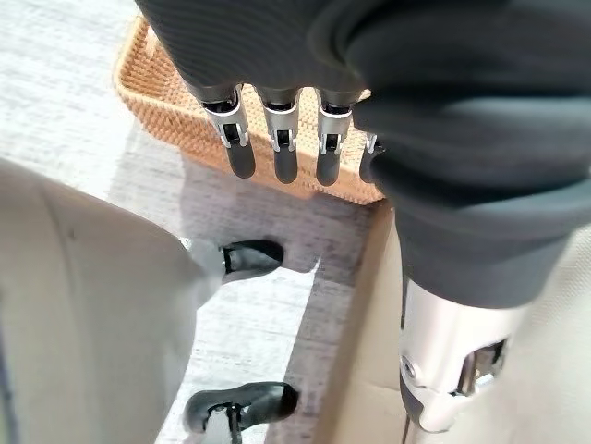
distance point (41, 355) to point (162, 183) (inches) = 20.4
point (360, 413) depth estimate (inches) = 13.9
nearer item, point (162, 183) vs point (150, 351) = point (150, 351)
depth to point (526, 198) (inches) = 2.0
